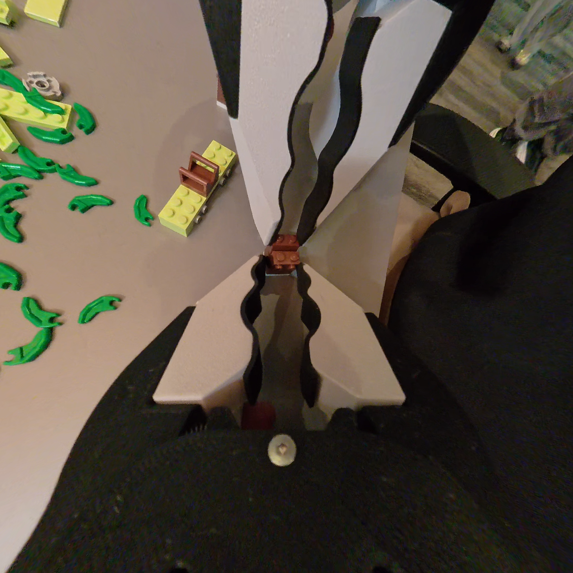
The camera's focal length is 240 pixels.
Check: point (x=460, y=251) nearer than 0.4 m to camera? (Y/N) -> Y
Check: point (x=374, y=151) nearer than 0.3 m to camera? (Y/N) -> Y
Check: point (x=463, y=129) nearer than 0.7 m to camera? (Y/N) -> Y
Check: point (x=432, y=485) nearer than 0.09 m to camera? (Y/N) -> Y
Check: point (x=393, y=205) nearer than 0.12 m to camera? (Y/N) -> N
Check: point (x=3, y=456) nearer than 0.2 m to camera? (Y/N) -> Y
